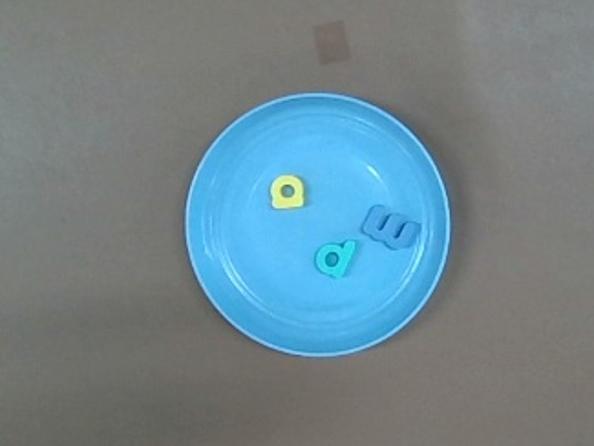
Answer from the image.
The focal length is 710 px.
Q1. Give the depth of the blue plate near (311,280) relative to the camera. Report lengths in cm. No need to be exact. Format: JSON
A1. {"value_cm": 55}

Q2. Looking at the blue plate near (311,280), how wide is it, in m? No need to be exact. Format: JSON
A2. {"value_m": 0.20}

